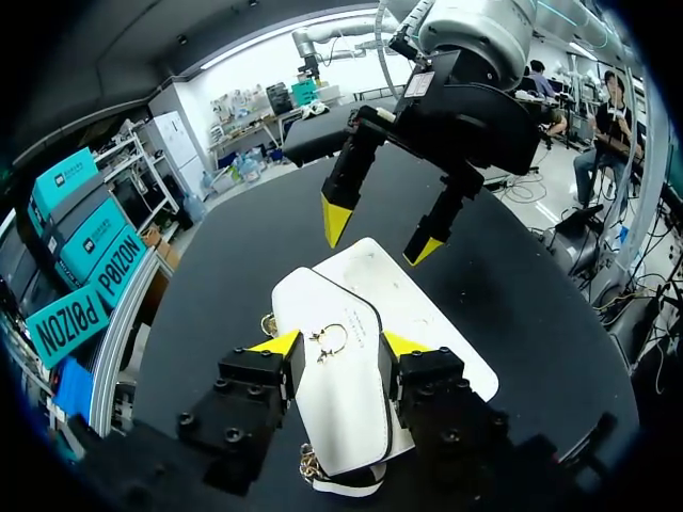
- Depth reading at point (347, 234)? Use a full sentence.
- The depth of point (347, 234) is 36.3 cm.
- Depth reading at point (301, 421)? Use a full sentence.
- The depth of point (301, 421) is 17.3 cm.
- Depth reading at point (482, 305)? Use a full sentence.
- The depth of point (482, 305) is 20.6 cm.
